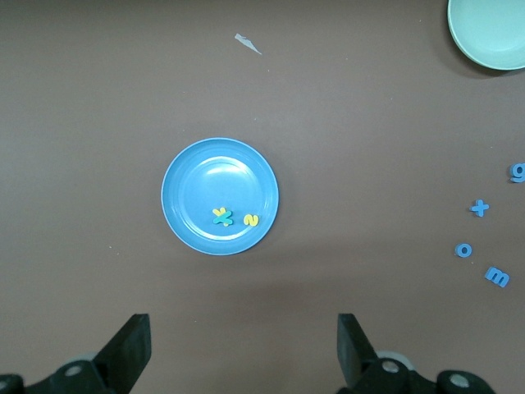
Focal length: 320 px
<question>Given the gripper's current pointing direction, how far ahead of the fingertips is the blue plate at 219,180 (millimeters)? Number only.</question>
<answer>391</answer>
<question>Robot, how far up or down in your own frame do you need to shift to line up with the blue plate at 219,180 (millimeters)?</question>
<answer>62 up</answer>
<question>Estimate how far the blue plate at 219,180 sits to the left or right of the gripper tips. (Unit: millimeters)</question>
<answer>69 left</answer>
